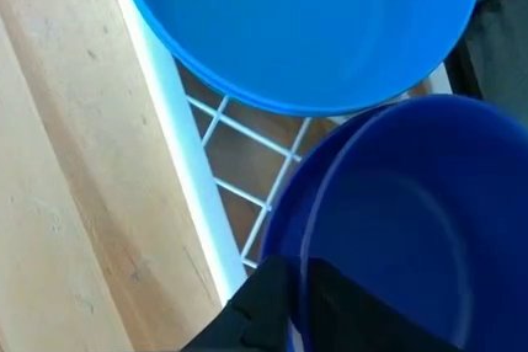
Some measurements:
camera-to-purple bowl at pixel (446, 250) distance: 153 millimetres
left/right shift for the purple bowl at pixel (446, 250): 60 millimetres right
